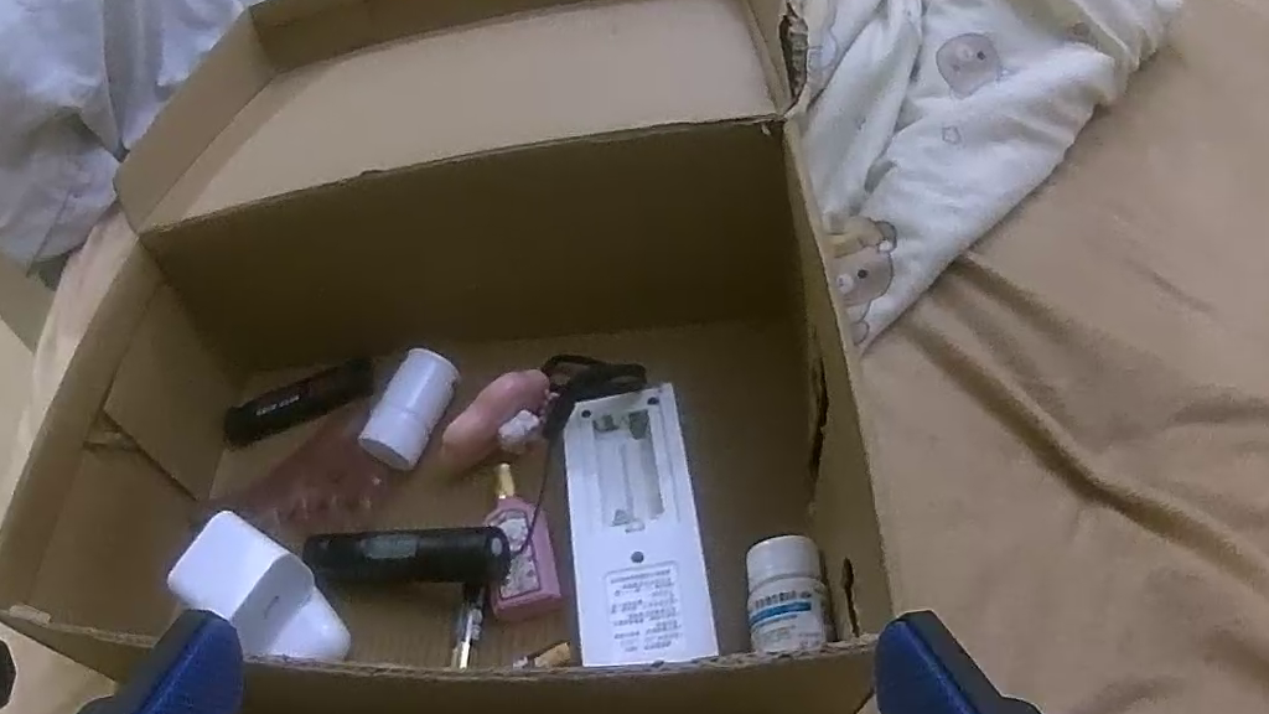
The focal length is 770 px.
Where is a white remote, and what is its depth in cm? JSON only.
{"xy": [640, 536], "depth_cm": 25.3}
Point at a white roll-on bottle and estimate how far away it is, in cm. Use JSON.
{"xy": [410, 405], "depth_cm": 30.6}
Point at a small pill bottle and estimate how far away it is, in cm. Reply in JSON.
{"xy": [788, 591], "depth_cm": 22.7}
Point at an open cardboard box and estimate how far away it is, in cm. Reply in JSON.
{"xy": [571, 691], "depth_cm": 17.2}
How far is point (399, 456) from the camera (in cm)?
30.4
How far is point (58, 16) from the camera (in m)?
0.427
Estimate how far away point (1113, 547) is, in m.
0.218
